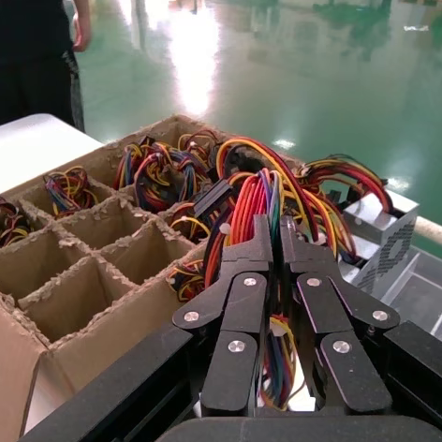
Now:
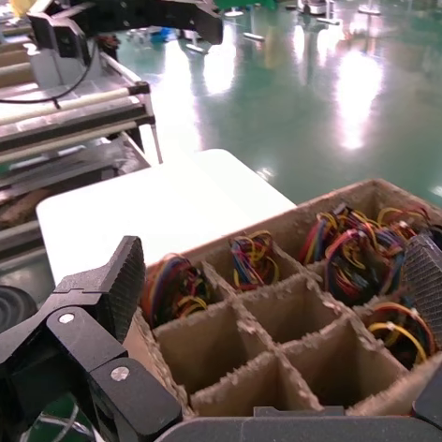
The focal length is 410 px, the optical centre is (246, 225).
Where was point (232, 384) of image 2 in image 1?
[56, 284]
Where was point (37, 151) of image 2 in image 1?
out of view
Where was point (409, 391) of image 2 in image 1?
[192, 255]
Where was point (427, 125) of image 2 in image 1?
[258, 82]
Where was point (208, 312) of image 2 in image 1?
[29, 238]
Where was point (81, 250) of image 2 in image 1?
out of view
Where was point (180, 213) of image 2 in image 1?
[8, 179]
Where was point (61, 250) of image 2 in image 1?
out of view
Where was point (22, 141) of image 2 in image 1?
out of view
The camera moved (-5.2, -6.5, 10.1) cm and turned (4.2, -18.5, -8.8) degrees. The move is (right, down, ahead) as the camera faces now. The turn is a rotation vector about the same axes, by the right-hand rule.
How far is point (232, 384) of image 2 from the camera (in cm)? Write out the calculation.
In image 1: (56, 284)
Lens distortion: small
With the camera's turn undone = (56, 284) rotated by (-4.2, 18.5, 8.8) degrees = (191, 291)
Parallax in y = 291 - 384 = -93 px
Pixels from centre = 291 - 225 = 66 px
Depth = (focal length · move down - pixels from centre · move ahead) / parallax = (410 · (-6.5) - 66 · 10.1) / (-93) = (-2665 - 666.6) / (-93) = -3331.6 / (-93) = 35.8 cm
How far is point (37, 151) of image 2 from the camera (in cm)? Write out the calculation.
In image 1: out of view, so can't triangulate
Depth ≈ 135.4 cm
